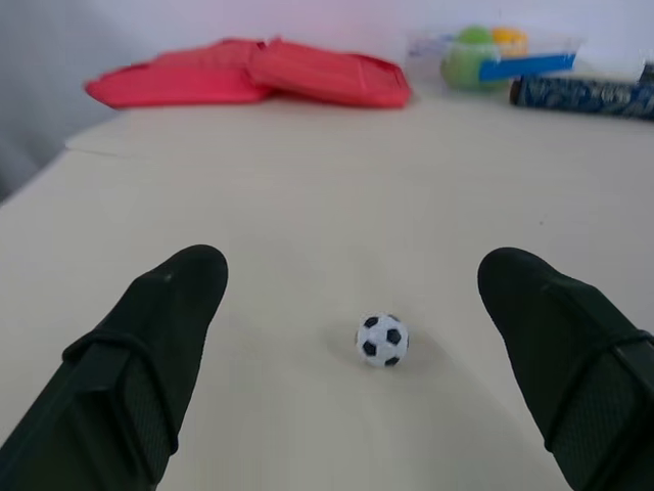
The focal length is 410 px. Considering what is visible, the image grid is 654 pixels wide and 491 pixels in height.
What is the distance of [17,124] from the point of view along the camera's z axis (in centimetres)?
87.5

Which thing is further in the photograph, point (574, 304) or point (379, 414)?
point (379, 414)

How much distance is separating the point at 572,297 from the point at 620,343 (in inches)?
0.45

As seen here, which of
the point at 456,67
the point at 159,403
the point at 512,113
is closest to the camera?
the point at 159,403

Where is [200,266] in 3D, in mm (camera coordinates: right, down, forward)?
(-29, 4, 92)

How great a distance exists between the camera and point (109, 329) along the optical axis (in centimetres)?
6.4

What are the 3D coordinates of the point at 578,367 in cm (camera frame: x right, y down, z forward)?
(4.2, 2.0, 6.7)

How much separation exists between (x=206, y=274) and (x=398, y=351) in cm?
10.0

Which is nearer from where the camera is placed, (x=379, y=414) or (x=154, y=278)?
(x=154, y=278)

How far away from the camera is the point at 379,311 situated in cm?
19.1

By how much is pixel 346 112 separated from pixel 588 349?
432mm

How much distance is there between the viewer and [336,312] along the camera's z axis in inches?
7.49

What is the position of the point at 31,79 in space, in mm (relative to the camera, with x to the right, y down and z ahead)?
(-610, -346, 820)

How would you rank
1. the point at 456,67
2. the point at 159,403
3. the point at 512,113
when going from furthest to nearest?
the point at 456,67 → the point at 512,113 → the point at 159,403

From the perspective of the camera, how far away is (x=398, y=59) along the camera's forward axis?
64.9 cm

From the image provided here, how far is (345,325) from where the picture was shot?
18.4 centimetres

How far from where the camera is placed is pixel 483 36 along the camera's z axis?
0.553 meters

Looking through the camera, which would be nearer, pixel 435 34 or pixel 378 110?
pixel 378 110

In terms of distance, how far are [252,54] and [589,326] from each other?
0.572 m

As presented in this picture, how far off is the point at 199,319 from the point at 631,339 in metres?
0.080

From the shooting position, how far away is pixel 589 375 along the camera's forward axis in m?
0.065

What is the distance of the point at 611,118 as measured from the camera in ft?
1.480
